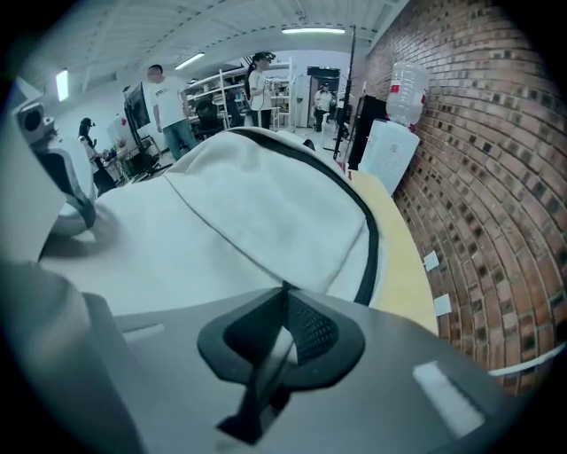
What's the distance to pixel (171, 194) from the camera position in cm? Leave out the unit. 15.0
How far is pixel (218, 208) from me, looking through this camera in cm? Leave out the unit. 14.0
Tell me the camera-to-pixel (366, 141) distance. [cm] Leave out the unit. 113.5
